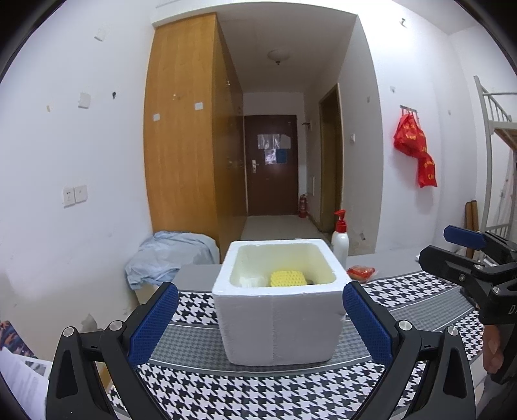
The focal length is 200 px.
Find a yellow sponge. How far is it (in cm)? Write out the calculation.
Position in the image: (289, 278)
Edges: (269, 278), (305, 278)
Apparent span = 305 - 269 = 36 px
Real span ≈ 6.8 cm
Depth = focal length × real span / apparent span = 200 × 6.8 / 36 = 37.8 cm
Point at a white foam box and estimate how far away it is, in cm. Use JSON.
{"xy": [277, 326], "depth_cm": 23.4}
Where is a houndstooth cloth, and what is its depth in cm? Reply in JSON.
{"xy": [258, 388], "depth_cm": 22.7}
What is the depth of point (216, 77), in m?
1.258
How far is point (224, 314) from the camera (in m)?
0.231
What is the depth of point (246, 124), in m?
3.530
